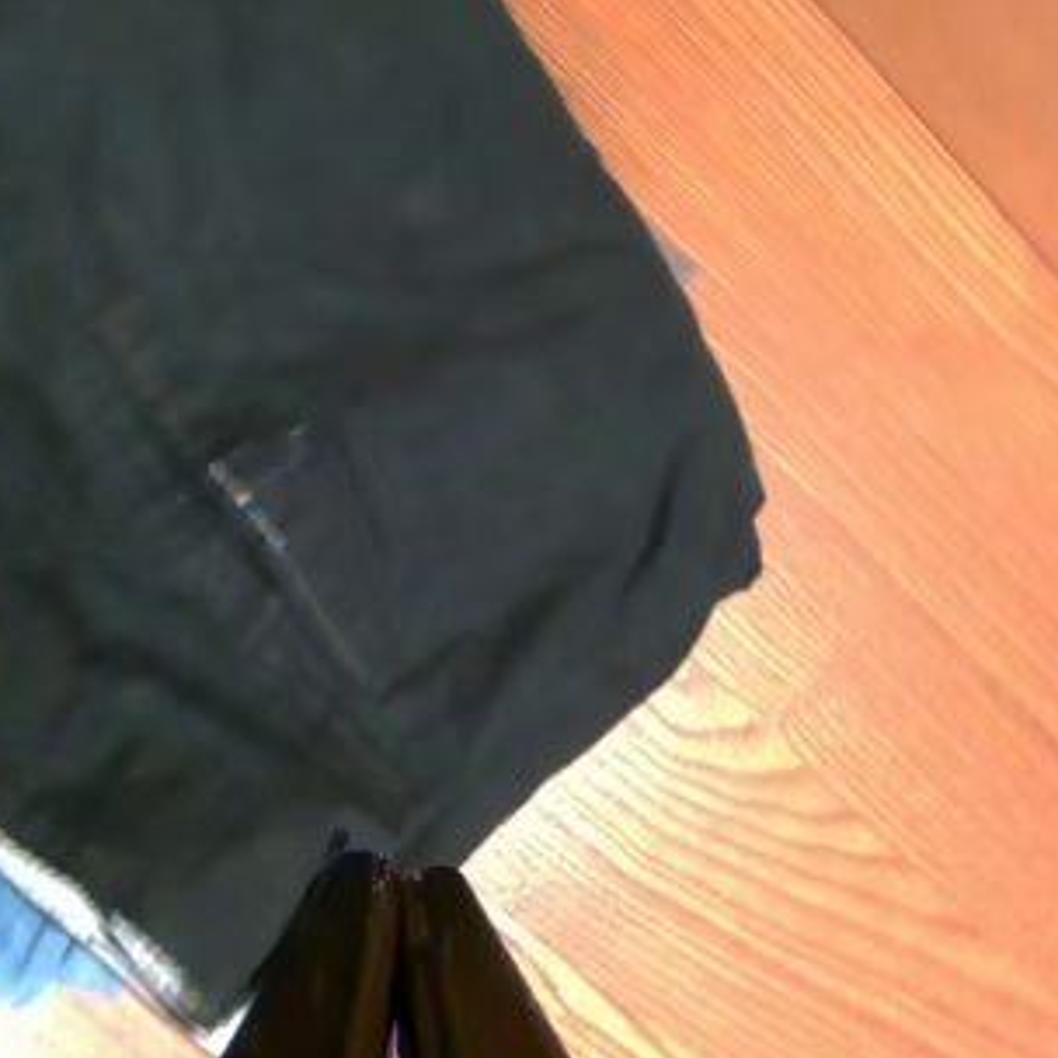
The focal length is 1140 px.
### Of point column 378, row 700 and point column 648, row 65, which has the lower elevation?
Point column 648, row 65

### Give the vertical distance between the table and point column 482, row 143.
8cm

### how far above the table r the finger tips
31cm

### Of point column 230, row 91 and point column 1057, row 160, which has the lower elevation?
Point column 1057, row 160

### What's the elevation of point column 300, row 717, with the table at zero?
9cm

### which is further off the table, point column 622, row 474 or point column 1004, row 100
Point column 622, row 474

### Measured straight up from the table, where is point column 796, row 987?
0cm

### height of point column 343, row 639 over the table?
10cm

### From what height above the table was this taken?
40cm

